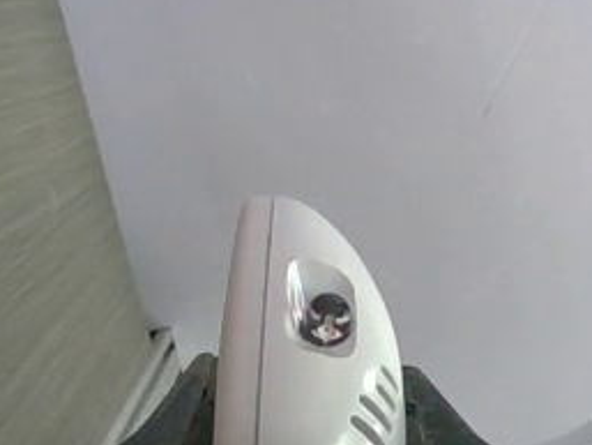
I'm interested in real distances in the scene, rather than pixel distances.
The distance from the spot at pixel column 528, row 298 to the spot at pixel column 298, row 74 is 27.3 cm.
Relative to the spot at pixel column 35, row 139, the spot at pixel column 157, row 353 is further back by 17.0 cm.
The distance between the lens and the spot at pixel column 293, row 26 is 71.8 cm.
